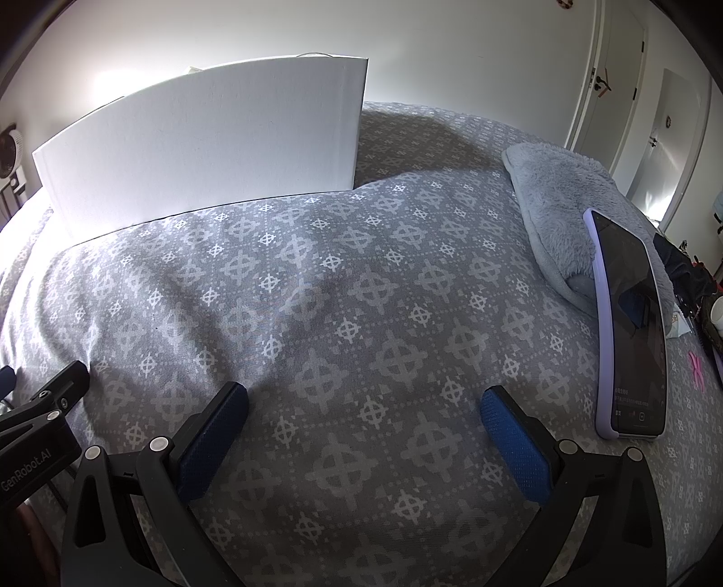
Query: How far from the white box located at column 204, row 149 is the fluffy towel located at column 556, row 198?
Result: ~291mm
Query: So how far away from us is the bed located at column 344, row 316 in this picture?
Result: ~146mm
Query: Of the two, point column 586, row 262 and the fluffy towel located at column 556, row 198, which is closest to the camera?
Result: Point column 586, row 262
Query: Identify the one closer to the camera: the white box located at column 204, row 149 or point column 236, row 374.
Result: Point column 236, row 374
Query: Quick one: depth of point column 257, row 458?
Result: ~97mm
Query: Find the depth of point column 537, row 354.
Result: ~134mm
Query: What depth does the camera see point column 487, row 162 at?
Result: ~324mm
